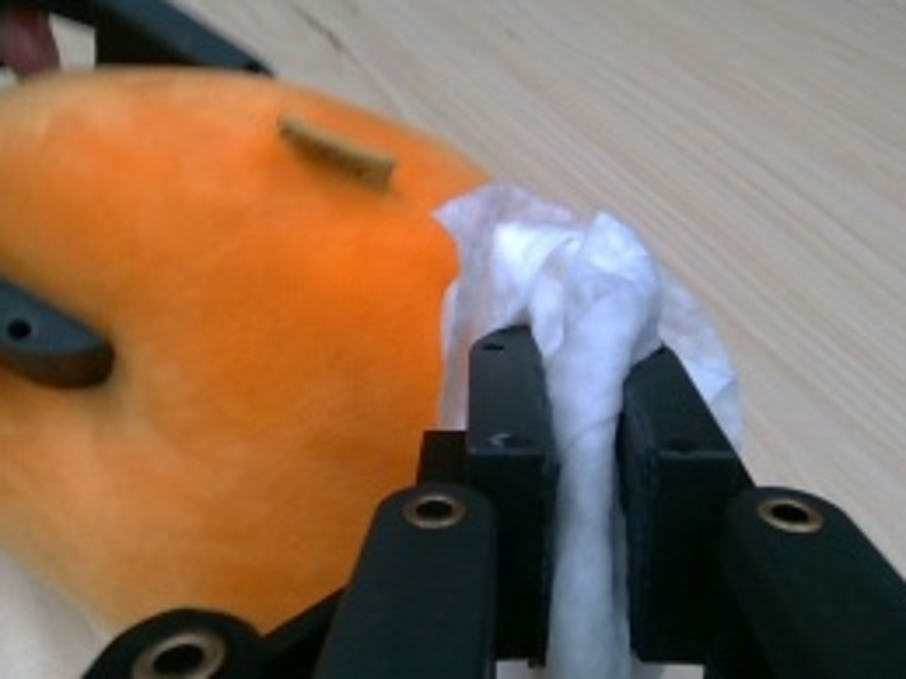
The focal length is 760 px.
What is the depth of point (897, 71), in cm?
39.0
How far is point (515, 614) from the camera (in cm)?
7.6
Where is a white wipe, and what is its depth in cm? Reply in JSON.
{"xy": [557, 271], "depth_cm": 10.4}
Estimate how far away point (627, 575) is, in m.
0.081
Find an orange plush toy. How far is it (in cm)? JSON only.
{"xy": [197, 201], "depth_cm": 11.8}
